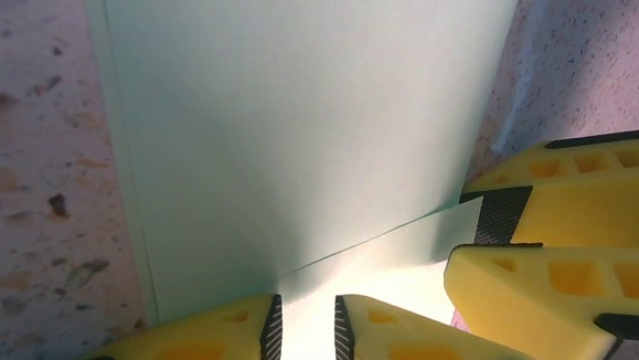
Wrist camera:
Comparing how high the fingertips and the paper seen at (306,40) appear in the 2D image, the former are lower.
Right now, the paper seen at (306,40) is 6 centimeters from the gripper tips.
